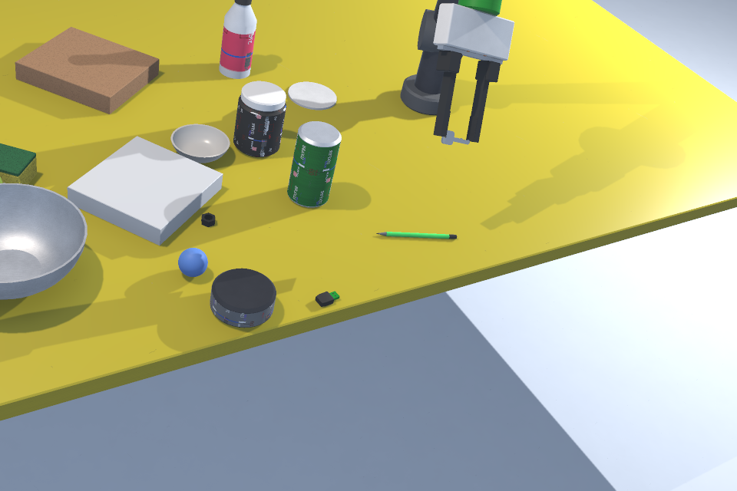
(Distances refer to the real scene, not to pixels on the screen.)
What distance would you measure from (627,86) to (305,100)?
0.757 metres

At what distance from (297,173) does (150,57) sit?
0.416m

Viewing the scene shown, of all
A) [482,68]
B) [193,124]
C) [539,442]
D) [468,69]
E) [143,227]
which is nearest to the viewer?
[143,227]

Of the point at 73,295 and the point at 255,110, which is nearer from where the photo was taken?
the point at 73,295

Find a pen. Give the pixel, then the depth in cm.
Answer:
(418, 235), 138.4 cm

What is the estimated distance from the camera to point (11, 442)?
171.4 cm

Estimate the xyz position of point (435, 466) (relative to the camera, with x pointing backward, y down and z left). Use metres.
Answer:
(-1.872, 0.464, -0.141)

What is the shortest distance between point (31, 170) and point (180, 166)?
8.40 inches

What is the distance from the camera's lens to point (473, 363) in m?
2.128

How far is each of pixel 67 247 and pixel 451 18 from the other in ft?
2.016

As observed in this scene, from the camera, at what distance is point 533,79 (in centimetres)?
188.0

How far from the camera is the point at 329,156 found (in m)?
1.333

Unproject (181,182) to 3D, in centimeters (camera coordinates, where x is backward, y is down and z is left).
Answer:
(-132.5, -9.3, 27.7)

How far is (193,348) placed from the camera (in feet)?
3.686

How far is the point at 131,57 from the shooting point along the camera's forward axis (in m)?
1.558

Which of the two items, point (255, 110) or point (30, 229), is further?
point (255, 110)

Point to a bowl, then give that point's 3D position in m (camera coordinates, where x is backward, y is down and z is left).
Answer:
[199, 143], at (-1.455, -0.167, 0.275)

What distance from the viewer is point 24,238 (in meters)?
1.198

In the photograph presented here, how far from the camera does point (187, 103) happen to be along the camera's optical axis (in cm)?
154.6
